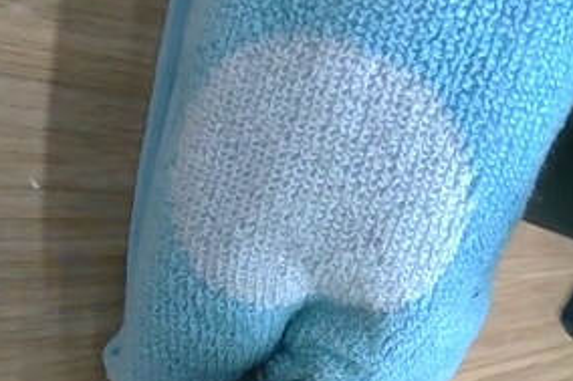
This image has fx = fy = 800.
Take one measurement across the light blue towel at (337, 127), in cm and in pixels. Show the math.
Actual size ≈ 6.5 cm
Edge pixels: (156, 90), (538, 168)
Apparent size = √((538 - 156)² + (168 - 90)²) = 390 px
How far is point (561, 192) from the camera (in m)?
0.211
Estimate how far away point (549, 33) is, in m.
0.113
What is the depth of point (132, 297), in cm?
13.4
